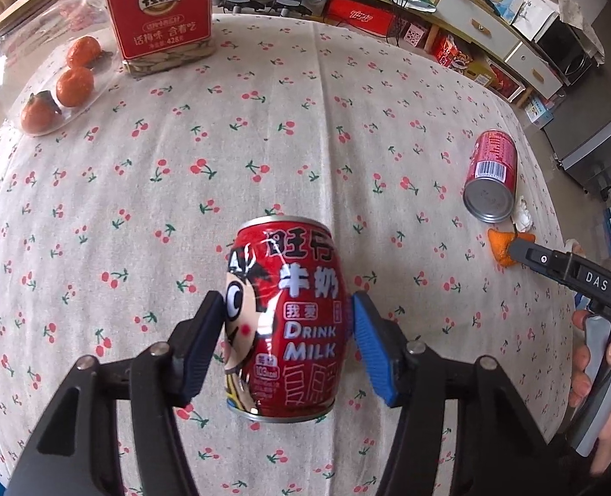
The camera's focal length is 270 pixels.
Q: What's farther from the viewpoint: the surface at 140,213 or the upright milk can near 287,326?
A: It would be the surface at 140,213.
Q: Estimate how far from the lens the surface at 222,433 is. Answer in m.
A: 0.118 metres, roughly.
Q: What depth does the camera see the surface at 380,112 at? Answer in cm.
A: Roughly 21.2 centimetres from the viewpoint.
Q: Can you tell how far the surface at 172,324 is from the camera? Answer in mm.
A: That's 129 millimetres.
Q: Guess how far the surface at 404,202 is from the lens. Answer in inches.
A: About 7.5 inches.
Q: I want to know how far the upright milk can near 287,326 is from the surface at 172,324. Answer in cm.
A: Just about 7.8 centimetres.
